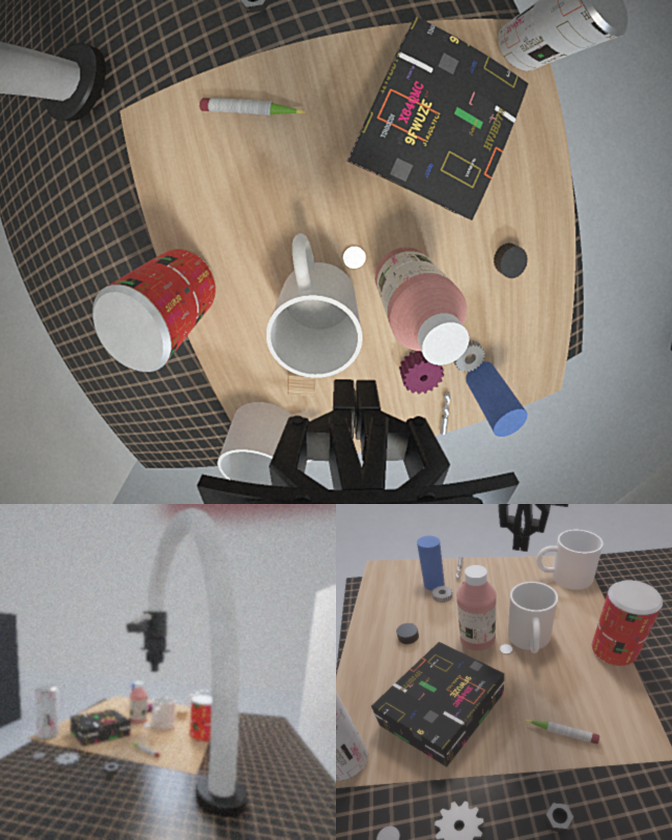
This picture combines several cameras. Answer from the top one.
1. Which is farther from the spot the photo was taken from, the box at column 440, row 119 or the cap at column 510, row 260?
cap
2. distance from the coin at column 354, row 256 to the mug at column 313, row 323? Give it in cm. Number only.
7.8
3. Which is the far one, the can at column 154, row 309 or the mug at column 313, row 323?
mug
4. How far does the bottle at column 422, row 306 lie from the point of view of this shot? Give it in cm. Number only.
19.8
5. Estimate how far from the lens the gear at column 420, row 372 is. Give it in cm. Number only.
30.3
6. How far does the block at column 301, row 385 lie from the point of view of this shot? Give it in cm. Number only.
30.1
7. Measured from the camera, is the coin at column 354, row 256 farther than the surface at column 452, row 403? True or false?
false
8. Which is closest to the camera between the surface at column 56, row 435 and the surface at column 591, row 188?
surface at column 56, row 435
